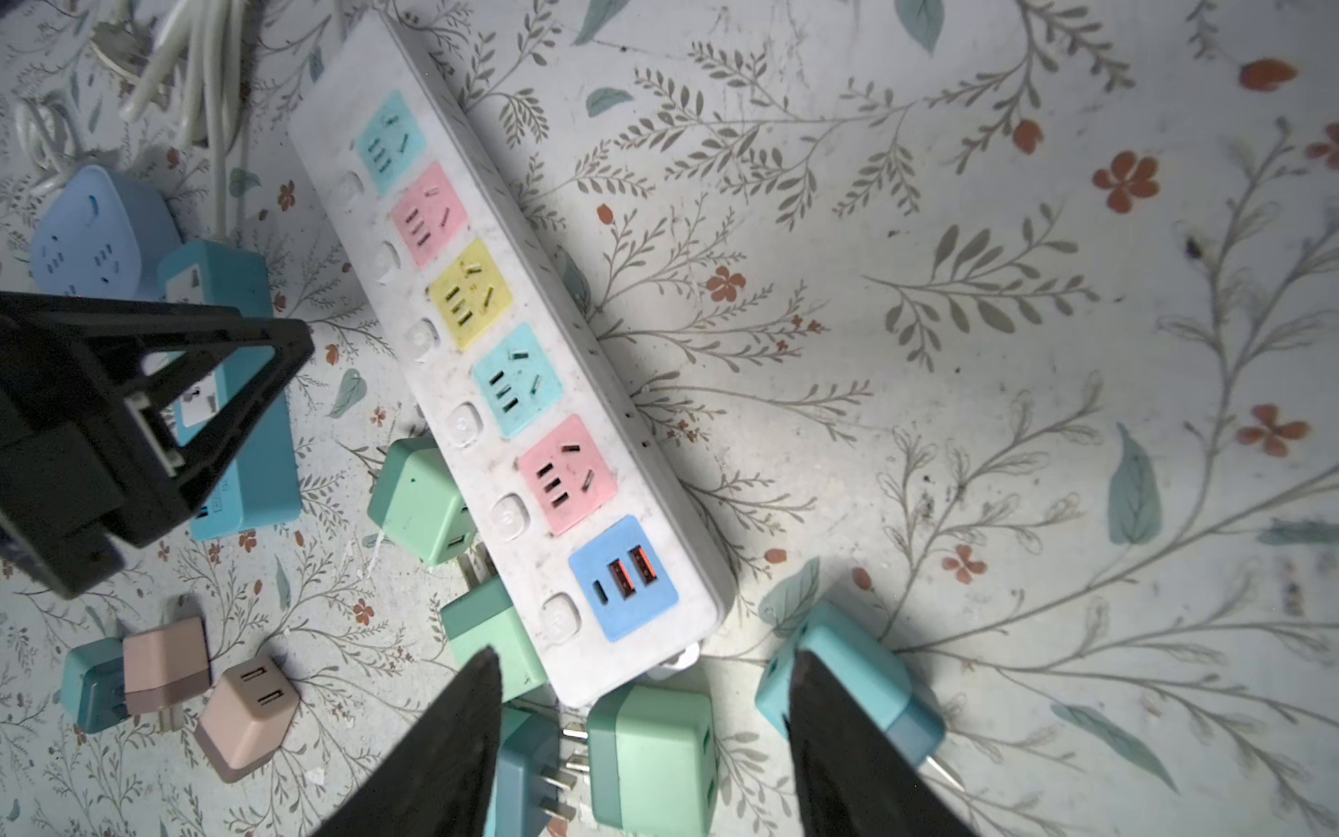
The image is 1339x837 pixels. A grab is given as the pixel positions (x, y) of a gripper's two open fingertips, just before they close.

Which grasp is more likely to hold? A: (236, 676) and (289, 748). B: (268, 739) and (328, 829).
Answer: A

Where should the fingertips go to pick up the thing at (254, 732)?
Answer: [[248, 651], [289, 750]]

